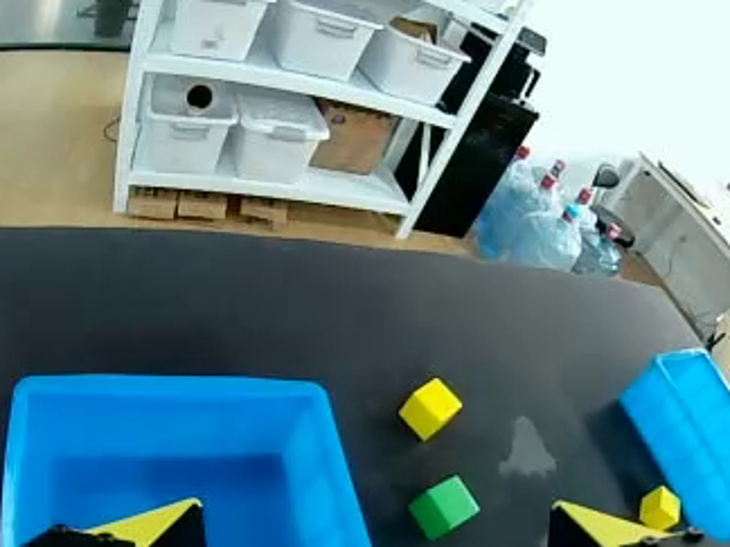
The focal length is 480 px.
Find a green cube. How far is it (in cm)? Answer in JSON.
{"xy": [447, 505], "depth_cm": 29.4}
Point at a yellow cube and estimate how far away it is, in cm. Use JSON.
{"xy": [431, 406], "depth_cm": 34.8}
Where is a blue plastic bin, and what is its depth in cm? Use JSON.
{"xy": [697, 428], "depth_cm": 40.6}
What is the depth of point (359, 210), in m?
1.91
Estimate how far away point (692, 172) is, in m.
2.84
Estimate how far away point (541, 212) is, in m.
1.78
